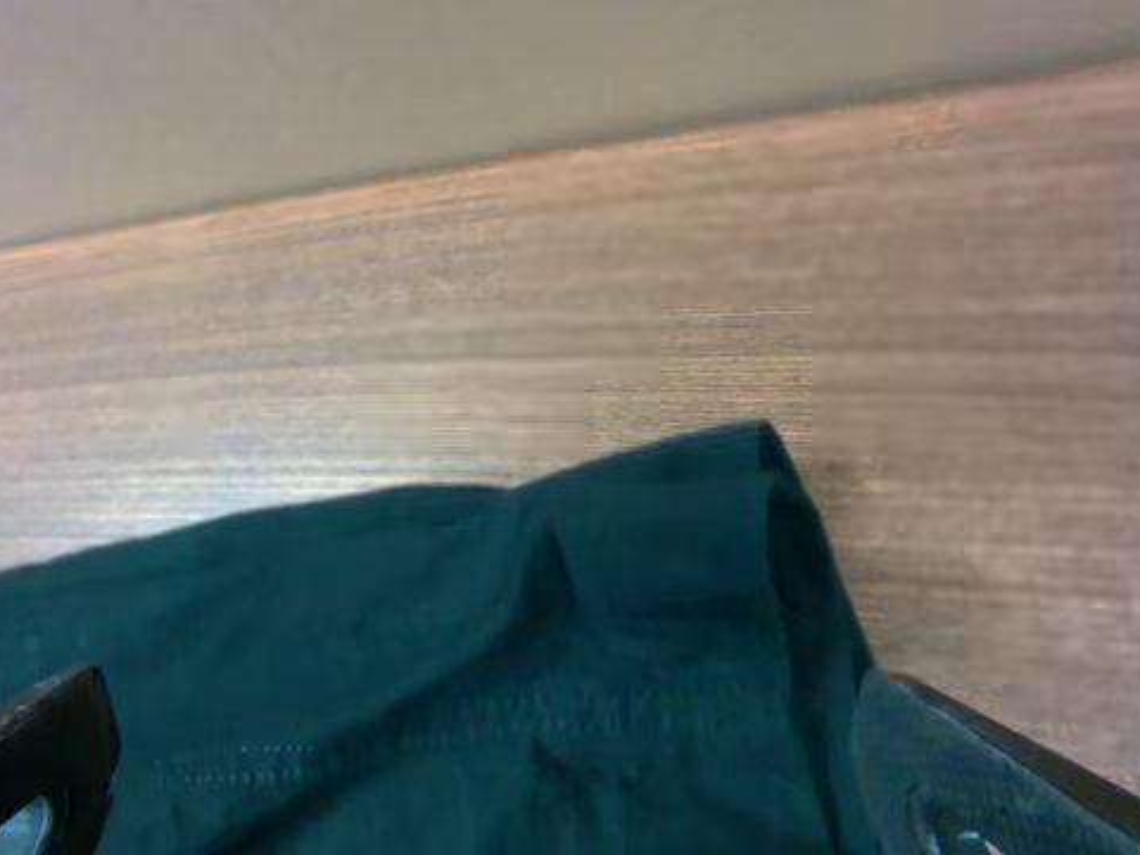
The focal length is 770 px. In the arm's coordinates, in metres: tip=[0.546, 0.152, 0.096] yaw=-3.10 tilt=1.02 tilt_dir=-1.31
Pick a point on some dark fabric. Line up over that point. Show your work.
Dark fabric: at (431, 668)
Going straight down, the gripper lands at: (650, 800)
Offset right in the picture ≈ -0.056 m
Offset up in the picture ≈ 0.033 m
Picture right, in the arm's axes = (cos(yaw), sin(yaw)) = (cos(-3.10), sin(-3.10)) = (-0.999, -0.042)
Picture up, in the arm's axes = (-sin(yaw), cos(yaw)) = (0.042, -0.999)
Move = offset right × picture right + offset up × picture up = -0.056 × (-0.999, -0.042) + 0.033 × (0.042, -0.999) = (0.057, -0.031) m
New position = tip + move = (0.546, 0.152) + (0.057, -0.031) = (0.603, 0.121) m
Length of the move = √(0.057² + (-0.031)²) = 0.065 m
Lined up already (within 0.02 m)? 0.065 ≥ 0.02, so no
